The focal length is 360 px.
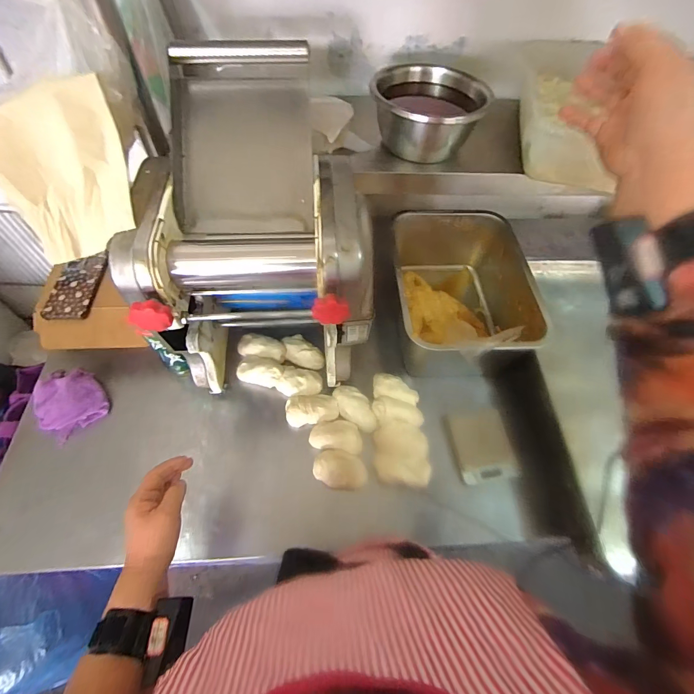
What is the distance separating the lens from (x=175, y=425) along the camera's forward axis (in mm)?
644

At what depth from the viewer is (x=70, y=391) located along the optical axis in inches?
25.32

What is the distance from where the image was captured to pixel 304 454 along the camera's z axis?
0.653 meters

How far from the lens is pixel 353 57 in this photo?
70.3cm

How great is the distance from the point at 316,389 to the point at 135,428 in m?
0.326

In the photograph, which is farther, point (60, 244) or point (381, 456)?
point (381, 456)

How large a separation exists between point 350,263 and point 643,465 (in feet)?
1.055

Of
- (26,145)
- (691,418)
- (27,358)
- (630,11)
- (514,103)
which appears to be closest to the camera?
(691,418)

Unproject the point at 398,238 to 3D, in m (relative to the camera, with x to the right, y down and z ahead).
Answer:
(0.114, -0.239, 0.794)

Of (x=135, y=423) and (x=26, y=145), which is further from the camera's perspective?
(x=135, y=423)

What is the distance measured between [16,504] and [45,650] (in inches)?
20.29

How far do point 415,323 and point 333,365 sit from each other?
204 millimetres

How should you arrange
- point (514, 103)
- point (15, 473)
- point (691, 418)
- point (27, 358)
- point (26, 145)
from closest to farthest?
point (691, 418) < point (26, 145) < point (15, 473) < point (514, 103) < point (27, 358)

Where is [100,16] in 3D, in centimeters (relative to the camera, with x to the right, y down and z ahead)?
(-28.3, -37.9, 41.2)

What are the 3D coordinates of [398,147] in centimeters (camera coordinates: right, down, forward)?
(9.0, -35.0, 62.8)

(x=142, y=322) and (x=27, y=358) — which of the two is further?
(x=27, y=358)

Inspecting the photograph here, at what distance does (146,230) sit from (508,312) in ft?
2.172

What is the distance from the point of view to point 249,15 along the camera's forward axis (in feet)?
2.104

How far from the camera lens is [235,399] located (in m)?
0.691

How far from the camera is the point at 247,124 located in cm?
51.0

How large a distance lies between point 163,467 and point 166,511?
5.9 cm

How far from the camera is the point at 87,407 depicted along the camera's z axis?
652mm

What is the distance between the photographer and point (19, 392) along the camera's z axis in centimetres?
82.8
